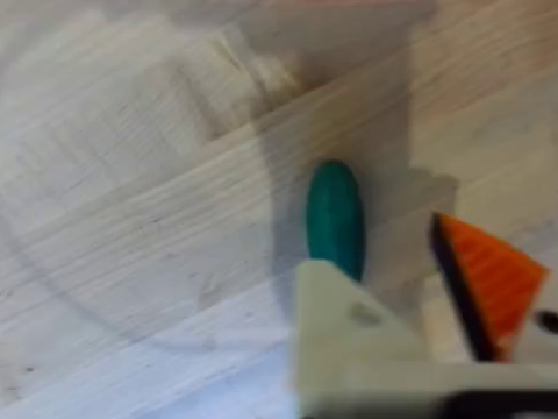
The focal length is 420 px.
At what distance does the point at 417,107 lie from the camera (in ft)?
0.772

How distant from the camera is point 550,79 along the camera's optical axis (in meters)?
0.232

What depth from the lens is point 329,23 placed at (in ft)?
0.717

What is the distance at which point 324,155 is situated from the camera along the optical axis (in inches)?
9.59

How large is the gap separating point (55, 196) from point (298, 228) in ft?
0.455

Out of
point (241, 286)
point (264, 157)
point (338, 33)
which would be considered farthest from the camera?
point (241, 286)

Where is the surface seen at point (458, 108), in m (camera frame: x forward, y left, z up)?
(0.236, -0.103, 0.058)

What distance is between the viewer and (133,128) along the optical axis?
23.5cm

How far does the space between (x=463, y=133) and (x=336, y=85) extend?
0.081 m

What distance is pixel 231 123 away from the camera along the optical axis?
23.6cm

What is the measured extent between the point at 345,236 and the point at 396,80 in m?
0.090

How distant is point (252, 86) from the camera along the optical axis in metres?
0.229

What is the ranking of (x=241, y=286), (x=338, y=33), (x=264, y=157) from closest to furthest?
(x=338, y=33) < (x=264, y=157) < (x=241, y=286)

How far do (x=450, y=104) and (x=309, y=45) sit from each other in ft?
0.283

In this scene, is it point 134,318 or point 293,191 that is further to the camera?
point 134,318

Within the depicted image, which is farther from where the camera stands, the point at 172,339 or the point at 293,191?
the point at 172,339

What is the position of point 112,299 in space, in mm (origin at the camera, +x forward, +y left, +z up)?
(271, 103, -56)

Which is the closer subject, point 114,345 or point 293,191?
point 293,191

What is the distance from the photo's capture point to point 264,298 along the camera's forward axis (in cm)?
27.5

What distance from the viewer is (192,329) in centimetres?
28.1

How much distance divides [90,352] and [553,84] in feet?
1.079

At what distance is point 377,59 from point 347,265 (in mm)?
113

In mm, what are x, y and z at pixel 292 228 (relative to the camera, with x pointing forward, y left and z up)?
(259, -8, -12)
